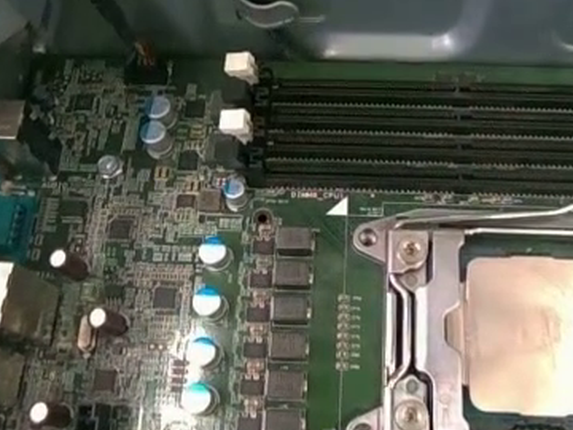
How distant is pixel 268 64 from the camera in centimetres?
21.1

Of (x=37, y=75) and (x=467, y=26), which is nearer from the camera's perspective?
(x=467, y=26)

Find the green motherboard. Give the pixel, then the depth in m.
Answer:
[124, 316], 0.187 m

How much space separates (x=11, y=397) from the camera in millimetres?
178

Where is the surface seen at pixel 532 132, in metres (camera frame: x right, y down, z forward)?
(0.077, -0.026, 0.193)

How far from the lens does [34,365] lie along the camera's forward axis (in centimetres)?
18.4

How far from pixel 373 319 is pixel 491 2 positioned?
0.100m

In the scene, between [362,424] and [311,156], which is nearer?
[362,424]

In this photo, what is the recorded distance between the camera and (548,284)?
0.170 metres

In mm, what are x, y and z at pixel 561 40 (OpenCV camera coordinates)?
(87, -56, 195)

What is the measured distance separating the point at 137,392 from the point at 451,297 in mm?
91

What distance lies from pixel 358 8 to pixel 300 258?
7.9 centimetres

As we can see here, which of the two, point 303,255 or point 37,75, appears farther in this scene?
point 37,75

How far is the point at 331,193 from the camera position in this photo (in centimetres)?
19.5

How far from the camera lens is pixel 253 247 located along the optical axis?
0.190 metres

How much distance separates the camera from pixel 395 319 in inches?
6.87

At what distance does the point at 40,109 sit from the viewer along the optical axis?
21.3cm

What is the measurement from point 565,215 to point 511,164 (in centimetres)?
2.3
